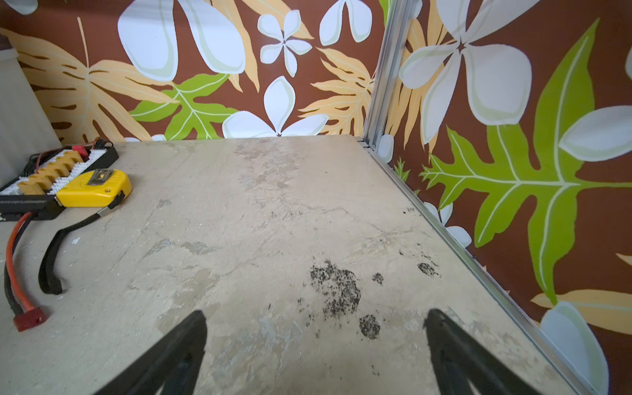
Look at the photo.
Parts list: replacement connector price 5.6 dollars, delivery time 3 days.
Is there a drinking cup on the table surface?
No, there isn't.
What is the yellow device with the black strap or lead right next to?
The black board with tan and white parts.
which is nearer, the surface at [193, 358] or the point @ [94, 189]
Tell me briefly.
That would be the surface at [193, 358].
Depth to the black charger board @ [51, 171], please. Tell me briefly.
Roughly 27.8 centimeters.
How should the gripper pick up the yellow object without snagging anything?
Grip its yellow body and keep clear of the cables.
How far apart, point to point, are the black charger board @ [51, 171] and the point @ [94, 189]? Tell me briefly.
It comes to 7.6 centimeters.
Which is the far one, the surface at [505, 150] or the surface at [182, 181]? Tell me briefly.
The surface at [182, 181] is deeper.
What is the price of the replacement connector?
The replacement connector costs 5.6 dollars.
